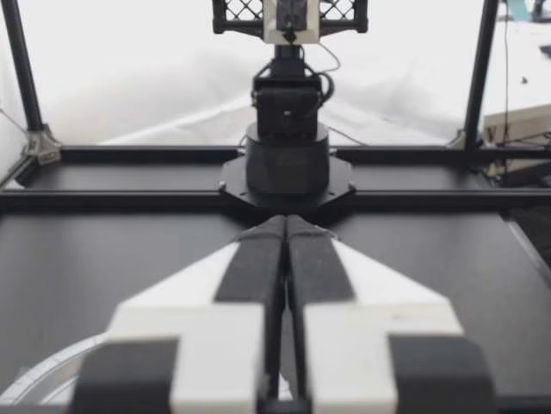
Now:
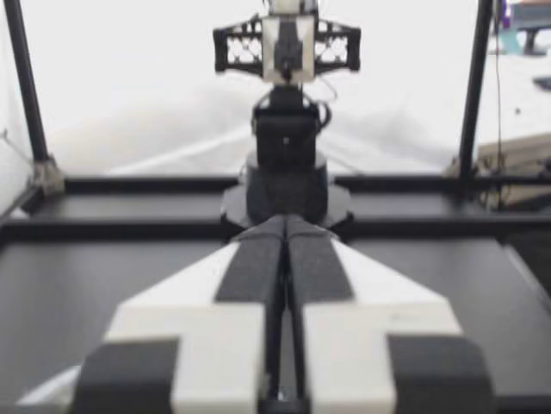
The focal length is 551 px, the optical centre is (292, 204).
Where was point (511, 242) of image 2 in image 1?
[515, 216]
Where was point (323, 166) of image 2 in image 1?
[324, 139]
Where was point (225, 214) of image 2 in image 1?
[224, 187]
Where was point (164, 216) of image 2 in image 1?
[163, 187]
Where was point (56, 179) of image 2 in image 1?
[51, 149]
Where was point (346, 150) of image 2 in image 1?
[348, 120]
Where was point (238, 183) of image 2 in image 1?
[237, 154]
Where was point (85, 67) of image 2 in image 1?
[80, 33]
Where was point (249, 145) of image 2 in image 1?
[249, 114]
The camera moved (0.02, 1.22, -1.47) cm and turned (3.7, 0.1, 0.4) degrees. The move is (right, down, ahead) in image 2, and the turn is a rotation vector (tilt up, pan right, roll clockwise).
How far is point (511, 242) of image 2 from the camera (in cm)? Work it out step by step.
Match in image 1: (515, 216)
Lens distortion: small
With the camera's turn undone = (515, 216) rotated by (-3.7, -0.1, -0.4) degrees = (515, 250)
Disparity in y = 250 - 242 = 8 px, too small to triangulate
Depth by eye: about 76.2 cm
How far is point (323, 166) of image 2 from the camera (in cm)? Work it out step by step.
Match in image 1: (324, 139)
Lens distortion: small
With the camera's turn undone = (324, 139) rotated by (-3.7, -0.1, -0.4) degrees = (323, 175)
Disparity in y = 175 - 166 = 9 px, too small to triangulate
Depth by eye: about 78.9 cm
